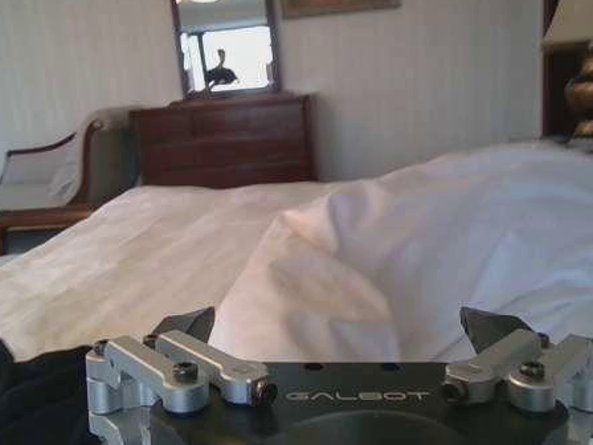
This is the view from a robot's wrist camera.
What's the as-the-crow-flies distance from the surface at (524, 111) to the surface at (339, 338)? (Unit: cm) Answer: 360.9 cm
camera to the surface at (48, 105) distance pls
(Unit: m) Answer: 3.798 m
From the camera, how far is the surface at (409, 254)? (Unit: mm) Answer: 498 mm
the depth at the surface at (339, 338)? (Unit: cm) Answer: 32.2 cm
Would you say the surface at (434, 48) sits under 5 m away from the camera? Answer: yes
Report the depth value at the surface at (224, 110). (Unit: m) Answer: 3.211 m
